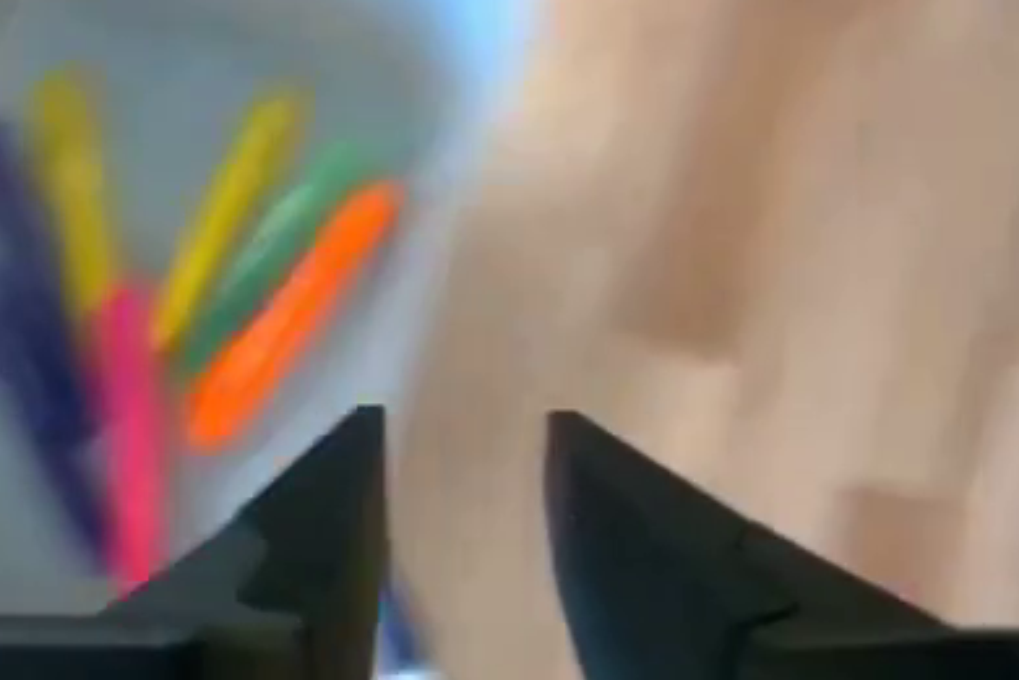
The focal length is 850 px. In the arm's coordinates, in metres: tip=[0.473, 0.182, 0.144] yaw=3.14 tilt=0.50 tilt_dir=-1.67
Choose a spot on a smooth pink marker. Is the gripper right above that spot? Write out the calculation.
Smooth pink marker: pixel (129, 407)
Going straight down, the gripper lands at: (419, 444)
Offset right in the image: about -0.076 m
Offset up in the image: about 0.010 m
Image right, in the arm's axes = (cos(yaw), sin(yaw)) = (cos(3.14), sin(3.14)) = (-1.000, 0.002)
Image up, in the arm's axes = (-sin(yaw), cos(yaw)) = (-0.002, -1.000)
Move = offset right * image right + offset up * image up = -0.076 * (-1.000, 0.002) + 0.010 * (-0.002, -1.000) = (0.076, -0.010) m
New position = tip + move = (0.473, 0.182) + (0.076, -0.010) = (0.549, 0.172) m
Length of the move = sqrt(0.076^2 + (-0.010)^2) = 0.077 m
Lined up (within 0.02 m)? 0.077 >= 0.02, so no
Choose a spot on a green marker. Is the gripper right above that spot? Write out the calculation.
Green marker: pixel (285, 230)
Going straight down, the gripper lands at: (419, 444)
Offset right in the image: about -0.036 m
Offset up in the image: about 0.058 m
Image right, in the arm's axes = (cos(yaw), sin(yaw)) = (cos(3.14), sin(3.14)) = (-1.000, 0.002)
Image up, in the arm's axes = (-sin(yaw), cos(yaw)) = (-0.002, -1.000)
Move = offset right * image right + offset up * image up = -0.036 * (-1.000, 0.002) + 0.058 * (-0.002, -1.000) = (0.036, -0.058) m
New position = tip + move = (0.473, 0.182) + (0.036, -0.058) = (0.509, 0.124) m
Length of the move = sqrt(0.036^2 + (-0.058)^2) = 0.068 m
Lined up (within 0.02 m)? 0.068 >= 0.02, so no
